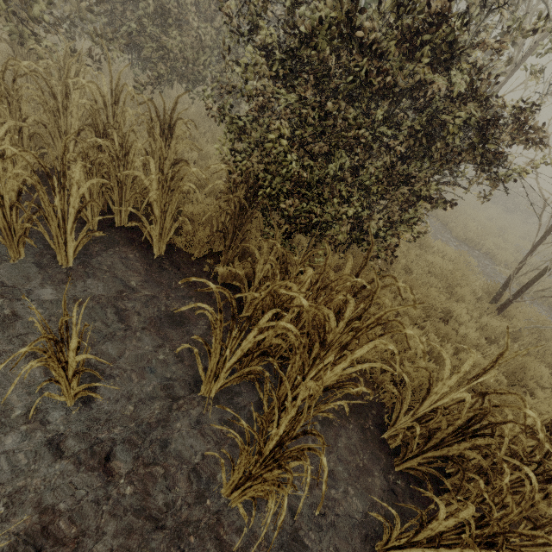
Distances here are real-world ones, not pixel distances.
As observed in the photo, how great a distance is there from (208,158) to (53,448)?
6936mm

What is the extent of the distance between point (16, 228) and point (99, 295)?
43.8 inches

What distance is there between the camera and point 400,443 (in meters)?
3.16

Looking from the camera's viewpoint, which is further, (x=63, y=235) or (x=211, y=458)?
(x=63, y=235)

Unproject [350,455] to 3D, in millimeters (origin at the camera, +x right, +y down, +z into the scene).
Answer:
(823, 1983, 3043)

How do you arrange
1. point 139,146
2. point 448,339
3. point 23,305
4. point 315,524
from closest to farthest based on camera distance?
point 315,524 < point 23,305 < point 139,146 < point 448,339

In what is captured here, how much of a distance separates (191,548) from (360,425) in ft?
6.90

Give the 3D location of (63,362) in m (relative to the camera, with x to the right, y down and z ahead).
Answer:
(-1.54, 0.63, 2.00)

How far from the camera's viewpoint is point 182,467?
2.42 meters

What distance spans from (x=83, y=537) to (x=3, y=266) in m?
2.92

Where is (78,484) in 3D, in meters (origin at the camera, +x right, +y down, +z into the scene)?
(-1.52, 1.60, 2.12)

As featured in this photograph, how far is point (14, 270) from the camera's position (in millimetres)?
3186

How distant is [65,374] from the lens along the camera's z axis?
82.7 inches

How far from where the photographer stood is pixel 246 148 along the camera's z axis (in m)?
4.00

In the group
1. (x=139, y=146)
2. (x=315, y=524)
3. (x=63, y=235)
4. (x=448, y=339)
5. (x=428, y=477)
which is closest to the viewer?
(x=315, y=524)

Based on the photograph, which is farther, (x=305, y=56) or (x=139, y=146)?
(x=139, y=146)

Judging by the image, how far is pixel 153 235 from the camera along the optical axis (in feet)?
12.3

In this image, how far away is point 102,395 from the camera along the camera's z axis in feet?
8.54

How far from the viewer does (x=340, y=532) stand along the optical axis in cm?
250

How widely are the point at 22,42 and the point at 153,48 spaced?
2.51 meters

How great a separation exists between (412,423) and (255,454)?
1.58 metres

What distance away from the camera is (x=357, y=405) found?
3543 mm

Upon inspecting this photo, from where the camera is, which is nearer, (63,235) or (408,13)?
(408,13)
